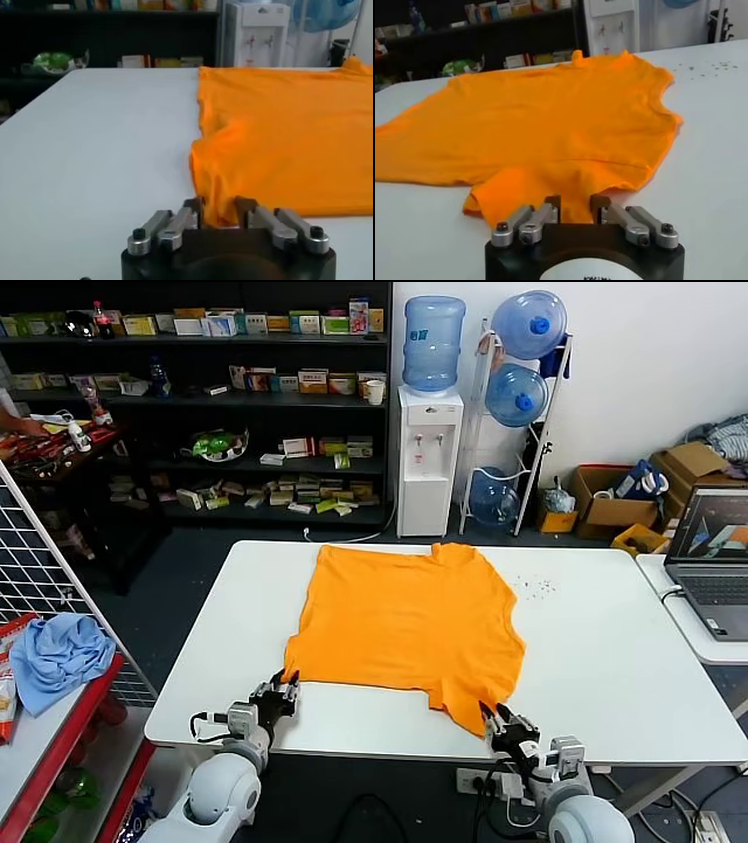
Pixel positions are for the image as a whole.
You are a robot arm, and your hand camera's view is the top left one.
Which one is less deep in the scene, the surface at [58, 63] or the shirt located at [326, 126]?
the shirt located at [326, 126]
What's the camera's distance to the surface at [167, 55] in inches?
71.0 inches
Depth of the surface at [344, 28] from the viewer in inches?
69.8 inches
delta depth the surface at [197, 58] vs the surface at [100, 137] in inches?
55.6 inches
